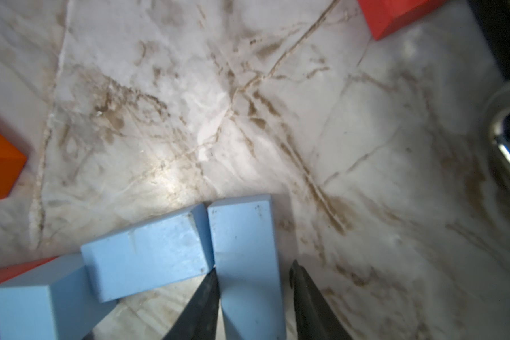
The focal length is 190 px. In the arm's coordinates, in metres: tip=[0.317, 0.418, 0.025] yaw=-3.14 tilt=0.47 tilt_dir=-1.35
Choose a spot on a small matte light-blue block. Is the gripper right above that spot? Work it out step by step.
Small matte light-blue block: at (46, 305)
Spot straight below the gripper: (258, 277)
Offset right in the picture ≈ -0.085 m
Offset up in the picture ≈ -0.003 m
Picture right, in the arm's axes = (cos(yaw), sin(yaw)) = (cos(-3.14), sin(-3.14)) = (-1.000, -0.002)
Picture up, in the arm's axes = (-sin(yaw), cos(yaw)) = (0.002, -1.000)
Move = offset right × picture right + offset up × picture up = -0.085 × (-1.000, -0.002) + (-0.003) × (0.002, -1.000) = (0.085, 0.003) m
Target = tip + move = (0.317, 0.418) + (0.085, 0.003) = (0.402, 0.421) m
Length of the move = √(0.085² + 0.003²) = 0.085 m
Lined up (within 0.02 m)? 0.085 ≥ 0.02, so no
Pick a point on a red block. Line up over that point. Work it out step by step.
Red block: at (388, 14)
Spot straight below the gripper: (258, 277)
Offset right in the picture ≈ 0.052 m
Offset up in the picture ≈ 0.107 m
Picture right, in the arm's axes = (cos(yaw), sin(yaw)) = (cos(-3.14), sin(-3.14)) = (-1.000, -0.002)
Picture up, in the arm's axes = (-sin(yaw), cos(yaw)) = (0.002, -1.000)
Move = offset right × picture right + offset up × picture up = 0.052 × (-1.000, -0.002) + 0.107 × (0.002, -1.000) = (-0.052, -0.107) m
Target = tip + move = (0.317, 0.418) + (-0.052, -0.107) = (0.265, 0.311) m
Length of the move = √((-0.052)² + (-0.107)²) = 0.119 m
Already lined up (within 0.02 m)? 0.119 ≥ 0.02, so no
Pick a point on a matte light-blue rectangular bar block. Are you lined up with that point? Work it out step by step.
Matte light-blue rectangular bar block: at (241, 217)
Spot straight below the gripper: (258, 277)
Offset right in the picture ≈ -0.006 m
Offset up in the picture ≈ 0.031 m
Picture right, in the arm's axes = (cos(yaw), sin(yaw)) = (cos(-3.14), sin(-3.14)) = (-1.000, -0.002)
Picture up, in the arm's axes = (-sin(yaw), cos(yaw)) = (0.002, -1.000)
Move = offset right × picture right + offset up × picture up = -0.006 × (-1.000, -0.002) + 0.031 × (0.002, -1.000) = (0.006, -0.031) m
Target = tip + move = (0.317, 0.418) + (0.006, -0.031) = (0.323, 0.387) m
Length of the move = √(0.006² + (-0.031)²) = 0.032 m
Lined up (within 0.02 m)? 0.032 ≥ 0.02, so no
